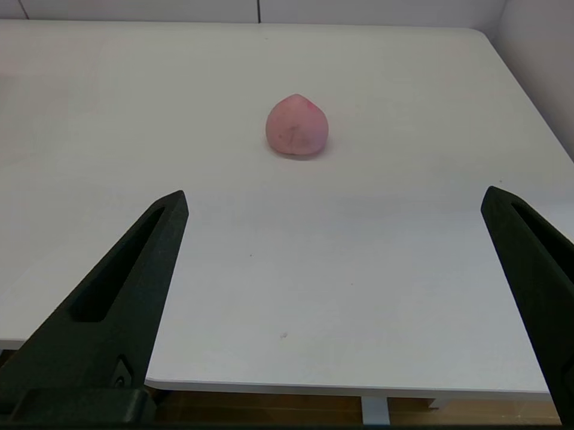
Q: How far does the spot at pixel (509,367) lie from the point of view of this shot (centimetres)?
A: 24 cm
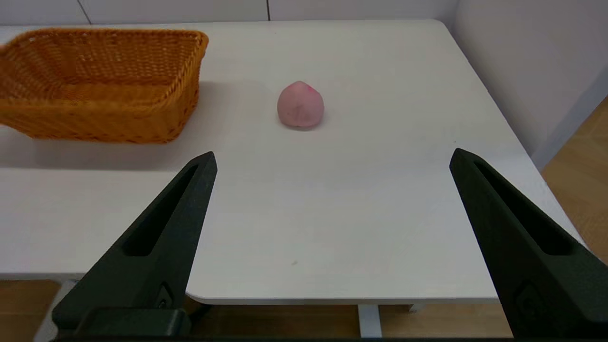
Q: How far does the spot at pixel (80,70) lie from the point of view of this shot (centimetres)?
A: 49 cm
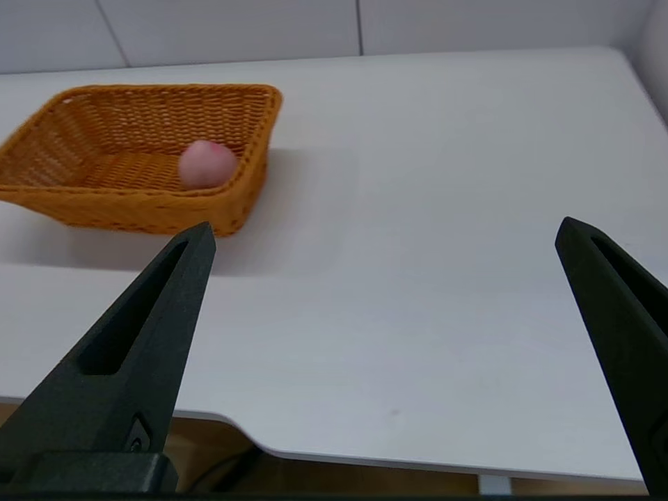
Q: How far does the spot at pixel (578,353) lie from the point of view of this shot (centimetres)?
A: 33 cm
